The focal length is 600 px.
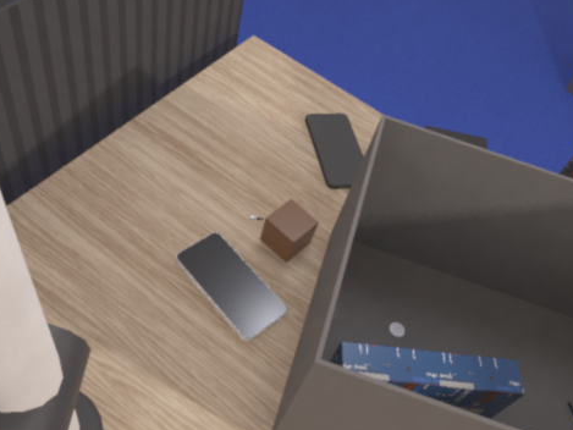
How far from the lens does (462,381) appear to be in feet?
1.989

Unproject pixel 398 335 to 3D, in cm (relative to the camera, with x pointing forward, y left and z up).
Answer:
(72.9, -13.8, -14.8)

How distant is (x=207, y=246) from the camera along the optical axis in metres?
0.750

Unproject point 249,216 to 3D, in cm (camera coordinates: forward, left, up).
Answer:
(79.4, 4.9, -0.3)

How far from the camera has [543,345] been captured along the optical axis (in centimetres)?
76.3

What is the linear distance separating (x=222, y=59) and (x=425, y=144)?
1.508 ft

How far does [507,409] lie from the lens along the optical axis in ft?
2.293

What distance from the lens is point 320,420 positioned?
53.4cm

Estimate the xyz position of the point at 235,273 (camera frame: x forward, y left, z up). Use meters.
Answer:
(0.734, 0.064, -0.072)

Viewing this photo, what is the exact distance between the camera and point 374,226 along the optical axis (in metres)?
0.772

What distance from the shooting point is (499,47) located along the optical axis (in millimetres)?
2638

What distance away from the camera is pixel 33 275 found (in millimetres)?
689

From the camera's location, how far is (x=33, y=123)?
2.472 feet
